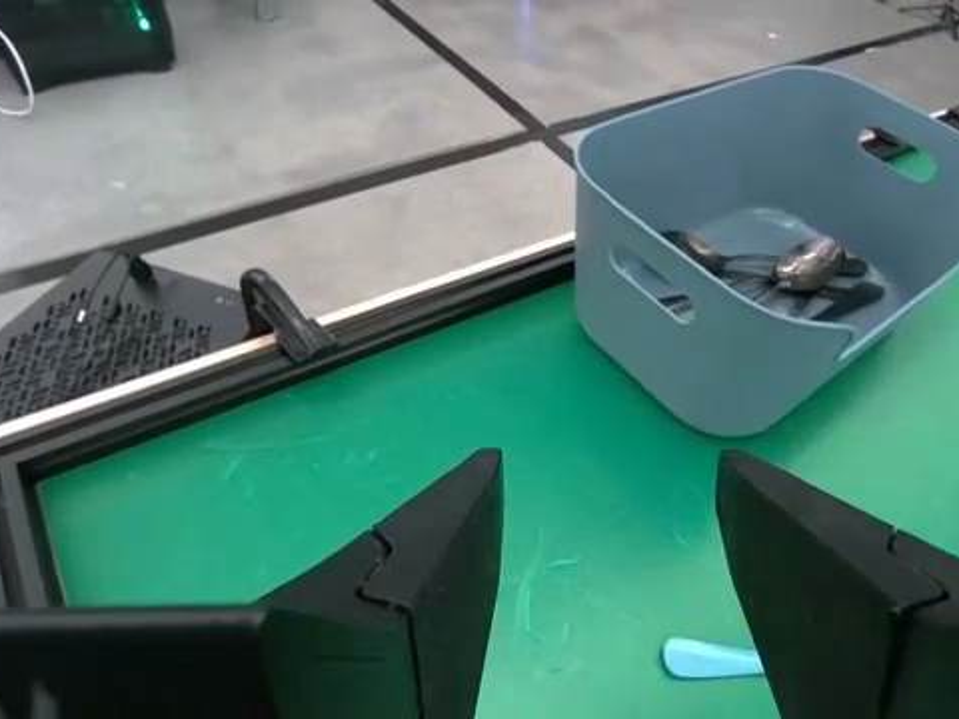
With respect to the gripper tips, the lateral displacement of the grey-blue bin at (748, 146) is 5in right.
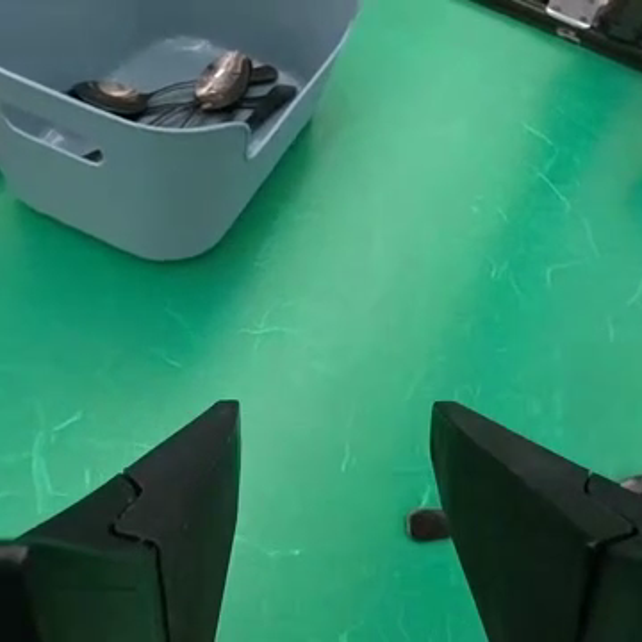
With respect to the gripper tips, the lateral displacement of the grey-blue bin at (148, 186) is 3in left.
